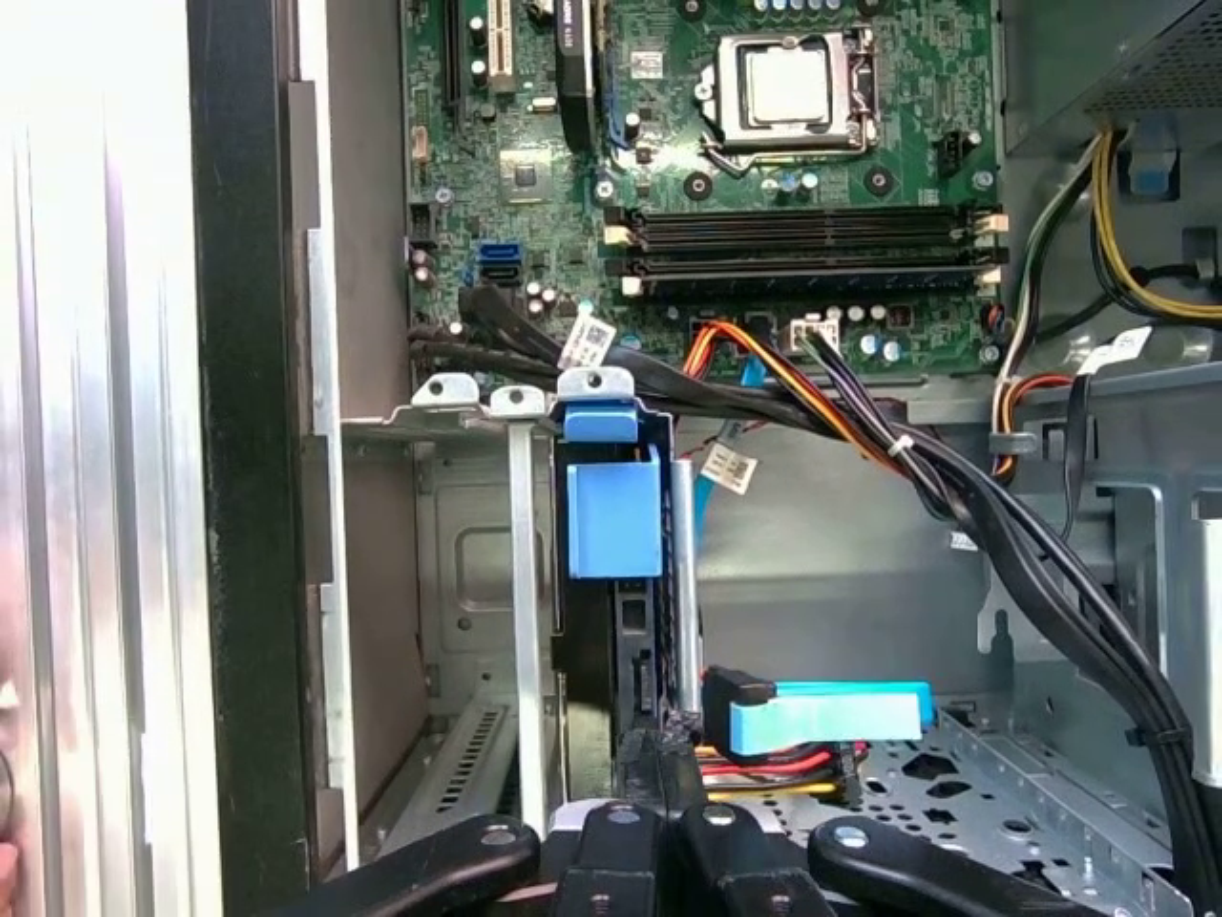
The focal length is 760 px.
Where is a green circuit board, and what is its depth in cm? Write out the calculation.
Pixel: (472, 148)
Edge pixels: (409, 187), (995, 187)
Span in the image = 995 - 409 = 586 px
Physical span ≈ 24.3 cm
Distance = focal length × physical span / span in the image = 760 × 24.3 / 586 = 31.5 cm
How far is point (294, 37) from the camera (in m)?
0.160
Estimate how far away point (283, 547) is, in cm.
15.5
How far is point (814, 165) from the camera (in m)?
0.312
